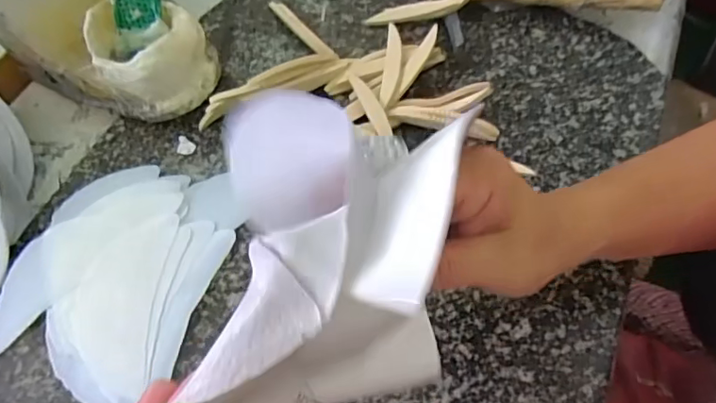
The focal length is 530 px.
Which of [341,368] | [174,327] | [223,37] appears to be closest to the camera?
[341,368]

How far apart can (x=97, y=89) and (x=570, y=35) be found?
14.37 inches

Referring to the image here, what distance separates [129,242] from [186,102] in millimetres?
112

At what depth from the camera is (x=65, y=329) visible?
13.28 inches

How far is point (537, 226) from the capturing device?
212 mm

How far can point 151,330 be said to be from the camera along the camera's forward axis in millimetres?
332

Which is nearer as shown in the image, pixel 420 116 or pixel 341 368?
pixel 341 368

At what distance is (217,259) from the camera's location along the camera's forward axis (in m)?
0.35

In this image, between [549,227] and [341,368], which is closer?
[341,368]

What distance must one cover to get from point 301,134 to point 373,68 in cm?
21.4

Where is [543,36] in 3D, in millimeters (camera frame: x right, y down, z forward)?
(151, -133, 422)

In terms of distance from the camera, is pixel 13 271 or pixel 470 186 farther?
pixel 13 271

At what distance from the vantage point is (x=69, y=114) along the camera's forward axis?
0.47m

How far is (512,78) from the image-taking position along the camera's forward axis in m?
0.40

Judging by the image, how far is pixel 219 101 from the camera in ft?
1.26

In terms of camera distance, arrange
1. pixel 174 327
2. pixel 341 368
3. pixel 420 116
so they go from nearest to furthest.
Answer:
pixel 341 368 → pixel 174 327 → pixel 420 116

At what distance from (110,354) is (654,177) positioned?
1.044 feet

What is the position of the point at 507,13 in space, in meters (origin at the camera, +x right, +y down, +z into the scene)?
(0.126, -0.157, 0.438)

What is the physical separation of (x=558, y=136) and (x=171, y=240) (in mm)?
273

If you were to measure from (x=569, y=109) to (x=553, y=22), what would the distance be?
0.10 metres

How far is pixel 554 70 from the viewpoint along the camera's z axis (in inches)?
15.85

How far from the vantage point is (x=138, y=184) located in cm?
38.0

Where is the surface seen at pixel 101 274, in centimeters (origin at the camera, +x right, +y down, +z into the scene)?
(-16.0, 4.6, 34.8)
